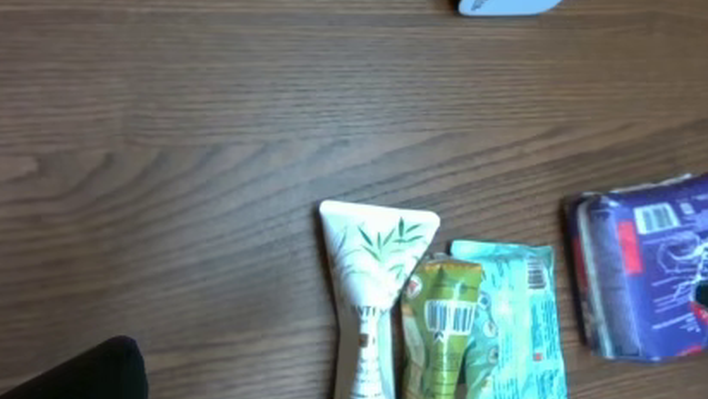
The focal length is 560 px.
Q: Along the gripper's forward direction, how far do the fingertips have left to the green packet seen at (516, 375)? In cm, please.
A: Estimated 20.2 cm.
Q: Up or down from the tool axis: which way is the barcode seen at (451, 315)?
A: In the gripper's own frame, pointing straight at the barcode seen at (451, 315) requires the gripper to move down.
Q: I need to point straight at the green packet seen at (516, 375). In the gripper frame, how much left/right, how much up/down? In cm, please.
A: To center the green packet seen at (516, 375) on the tool axis, the gripper moves 5.9 cm to the right and 21.2 cm down.
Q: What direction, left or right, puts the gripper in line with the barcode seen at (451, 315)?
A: My answer: right.
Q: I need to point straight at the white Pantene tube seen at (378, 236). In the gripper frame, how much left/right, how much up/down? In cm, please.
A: The in-plane displacement from the gripper axis to the white Pantene tube seen at (378, 236) amounts to 3.2 cm to the left and 12.7 cm down.
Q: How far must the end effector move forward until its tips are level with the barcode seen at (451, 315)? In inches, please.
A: Approximately 7.8 in.
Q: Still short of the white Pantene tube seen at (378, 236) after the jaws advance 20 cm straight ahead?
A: yes
